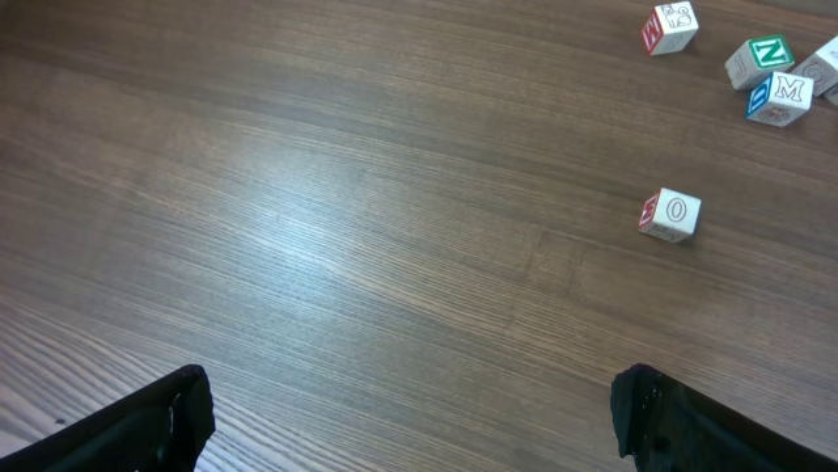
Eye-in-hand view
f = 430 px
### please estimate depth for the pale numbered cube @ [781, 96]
35.3 centimeters

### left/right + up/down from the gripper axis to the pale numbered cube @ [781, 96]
30.3 centimeters right / 2.3 centimeters up

